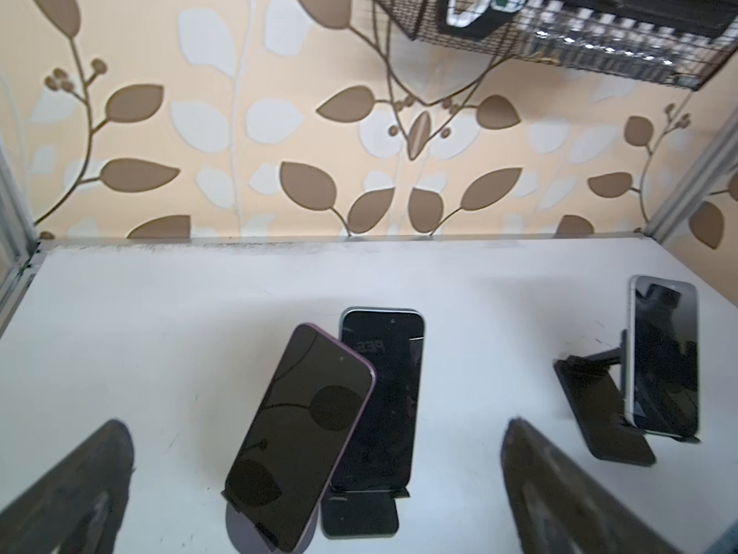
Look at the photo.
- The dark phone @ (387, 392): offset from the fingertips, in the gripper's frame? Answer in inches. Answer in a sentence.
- Move the gripper 2.2 inches to the right, 6.5 inches down and 6.1 inches forward.
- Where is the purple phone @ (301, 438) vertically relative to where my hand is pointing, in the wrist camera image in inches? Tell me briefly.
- The purple phone @ (301, 438) is 6.6 inches down.
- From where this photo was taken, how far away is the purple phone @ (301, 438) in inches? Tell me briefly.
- Roughly 10.9 inches from the viewpoint.
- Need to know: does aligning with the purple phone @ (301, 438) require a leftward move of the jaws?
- yes
